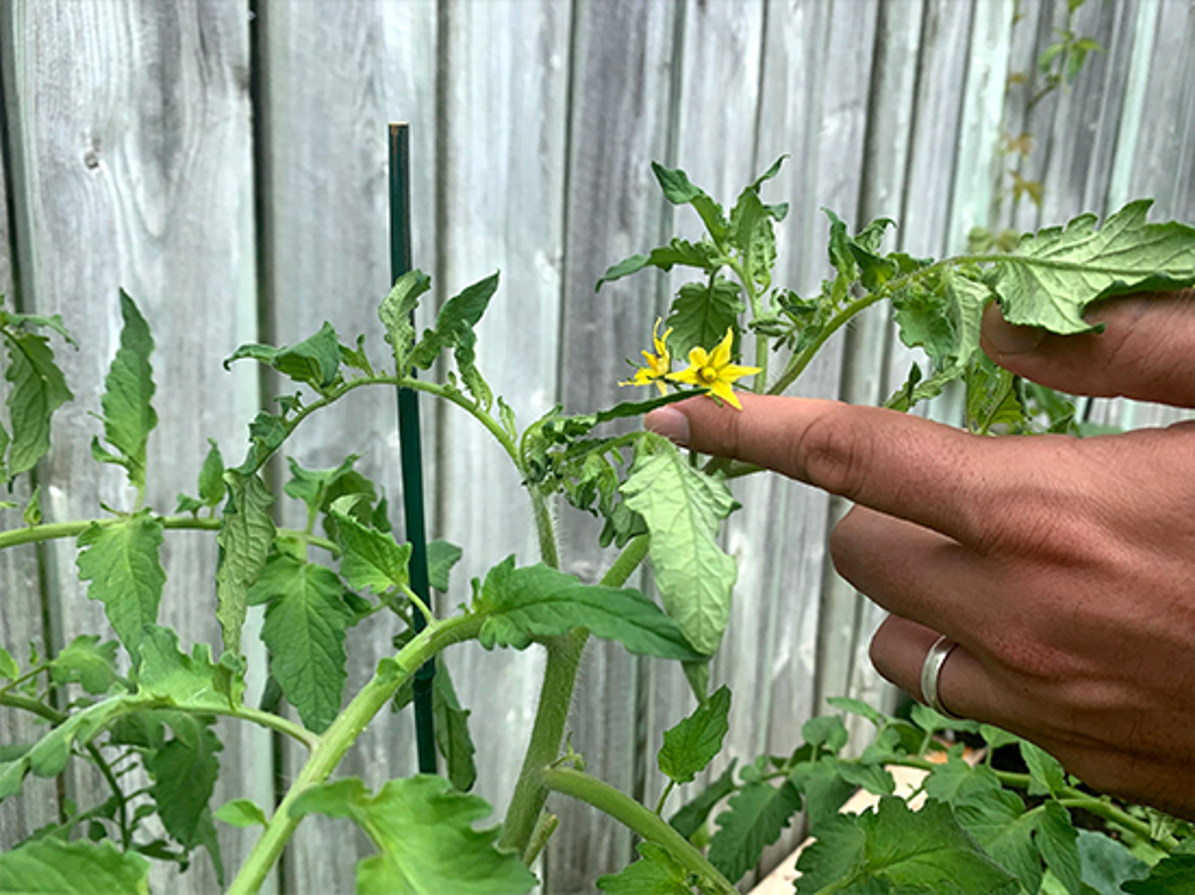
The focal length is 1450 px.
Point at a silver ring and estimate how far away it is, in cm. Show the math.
Pixel: (935, 674)
Edge pixels: (935, 711), (939, 637)
Size in the image = √((939 - 935)² + (711 - 637)²) = 74 px
Real size ≈ 2.1 cm
Depth = focal length · real size / size in the image = 1450 · 2.1 / 74 = 41.1 cm
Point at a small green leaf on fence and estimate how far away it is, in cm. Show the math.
Pixel: (305, 635)
Edge pixels: (290, 557), (322, 730)
Size in the image = √((322 - 290)² + (730 - 557)²) = 176 px
Real size ≈ 4.8 cm
Depth = focal length · real size / size in the image = 1450 · 4.8 / 176 = 39.5 cm
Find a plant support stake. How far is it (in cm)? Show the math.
Pixel: (411, 450)
Edge pixels: (394, 124), (424, 772)
Size in the image = √((424 - 394)² + (772 - 124)²) = 649 px
Real size ≈ 18.3 cm
Depth = focal length · real size / size in the image = 1450 · 18.3 / 649 = 40.9 cm
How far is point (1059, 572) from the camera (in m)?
0.371
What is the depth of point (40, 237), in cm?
52.6
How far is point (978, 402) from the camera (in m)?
0.416
